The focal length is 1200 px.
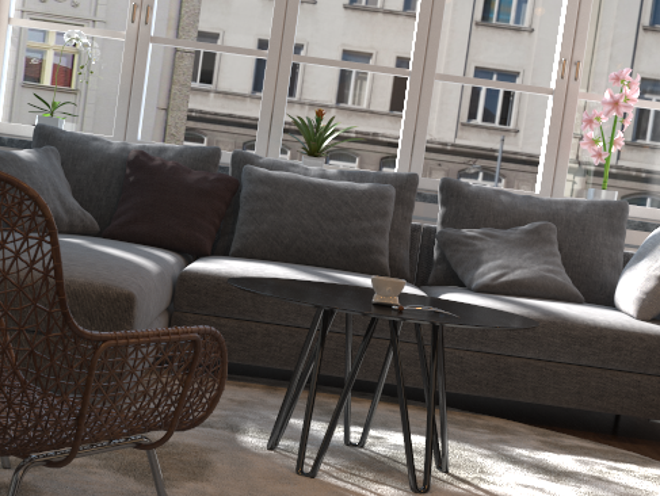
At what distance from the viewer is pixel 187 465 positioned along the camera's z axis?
3003mm

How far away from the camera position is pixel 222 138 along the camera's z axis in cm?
6184

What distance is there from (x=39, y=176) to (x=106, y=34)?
3.95ft

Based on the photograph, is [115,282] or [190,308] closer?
[115,282]

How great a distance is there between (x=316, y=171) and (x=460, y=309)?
6.59 feet

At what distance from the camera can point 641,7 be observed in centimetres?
5429

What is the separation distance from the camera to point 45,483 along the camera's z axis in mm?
2662

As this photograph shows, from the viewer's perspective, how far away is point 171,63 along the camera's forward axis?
201 ft

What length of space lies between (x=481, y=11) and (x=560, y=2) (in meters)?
3.72

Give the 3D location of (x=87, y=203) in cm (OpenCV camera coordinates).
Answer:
(-102, -19, 500)

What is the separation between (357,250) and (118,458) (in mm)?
2090

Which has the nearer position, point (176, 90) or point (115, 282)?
point (115, 282)

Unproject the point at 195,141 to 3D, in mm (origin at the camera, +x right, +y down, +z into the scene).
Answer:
(-6993, -5532, 62145)

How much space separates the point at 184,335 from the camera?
2.26 meters

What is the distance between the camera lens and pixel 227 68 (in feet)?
203

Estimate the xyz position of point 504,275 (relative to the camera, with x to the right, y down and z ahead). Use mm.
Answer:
(685, 110, 4755)

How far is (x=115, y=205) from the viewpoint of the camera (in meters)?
5.01

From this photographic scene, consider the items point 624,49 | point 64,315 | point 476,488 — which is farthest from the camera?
point 624,49

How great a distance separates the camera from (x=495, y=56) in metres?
58.5

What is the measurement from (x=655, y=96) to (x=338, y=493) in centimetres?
5354

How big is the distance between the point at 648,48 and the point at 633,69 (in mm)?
1123

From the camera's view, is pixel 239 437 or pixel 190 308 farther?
pixel 190 308

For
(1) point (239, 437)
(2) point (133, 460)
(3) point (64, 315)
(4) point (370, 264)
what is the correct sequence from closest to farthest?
(3) point (64, 315) < (2) point (133, 460) < (1) point (239, 437) < (4) point (370, 264)
